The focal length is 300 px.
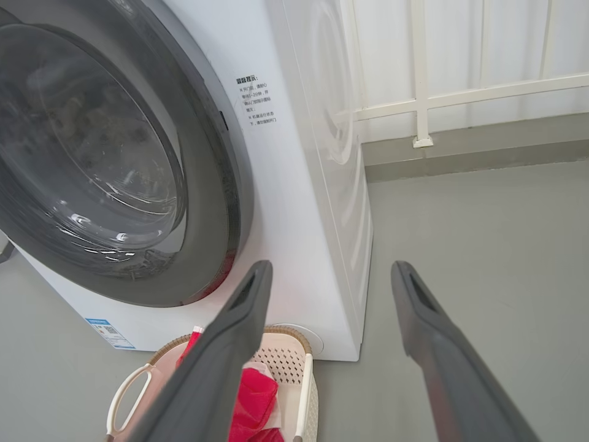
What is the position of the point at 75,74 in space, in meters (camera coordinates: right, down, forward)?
(-0.256, -0.171, 0.381)

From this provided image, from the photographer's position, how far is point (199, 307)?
0.567 metres

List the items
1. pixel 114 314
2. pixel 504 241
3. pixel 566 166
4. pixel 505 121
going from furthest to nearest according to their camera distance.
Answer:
pixel 505 121, pixel 566 166, pixel 504 241, pixel 114 314

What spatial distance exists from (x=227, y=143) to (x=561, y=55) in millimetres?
1335

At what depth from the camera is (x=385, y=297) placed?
2.325 feet

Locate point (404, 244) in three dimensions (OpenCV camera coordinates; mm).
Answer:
(326, 68, 867)

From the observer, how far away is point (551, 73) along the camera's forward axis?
104.3 cm

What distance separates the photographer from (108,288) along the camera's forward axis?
540 mm

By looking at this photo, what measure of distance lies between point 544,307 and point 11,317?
1.648 metres

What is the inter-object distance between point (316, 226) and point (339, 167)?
16.3 centimetres

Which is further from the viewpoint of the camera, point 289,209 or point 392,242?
point 392,242

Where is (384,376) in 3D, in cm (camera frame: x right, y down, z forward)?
(17.2, 29.8, 53.9)

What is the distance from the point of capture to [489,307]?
0.603 meters

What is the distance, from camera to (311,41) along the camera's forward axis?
42.2 centimetres

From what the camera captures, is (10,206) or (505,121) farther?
(505,121)

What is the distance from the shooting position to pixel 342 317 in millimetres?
494

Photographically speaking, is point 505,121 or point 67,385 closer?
point 67,385

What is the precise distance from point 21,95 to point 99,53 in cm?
21.7

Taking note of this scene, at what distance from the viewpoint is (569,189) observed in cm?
87.1

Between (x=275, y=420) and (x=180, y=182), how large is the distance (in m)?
0.424

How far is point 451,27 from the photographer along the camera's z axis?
3.567 feet

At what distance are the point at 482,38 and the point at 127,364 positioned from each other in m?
1.528

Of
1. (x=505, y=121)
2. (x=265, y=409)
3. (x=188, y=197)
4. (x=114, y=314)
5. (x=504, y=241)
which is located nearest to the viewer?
(x=188, y=197)
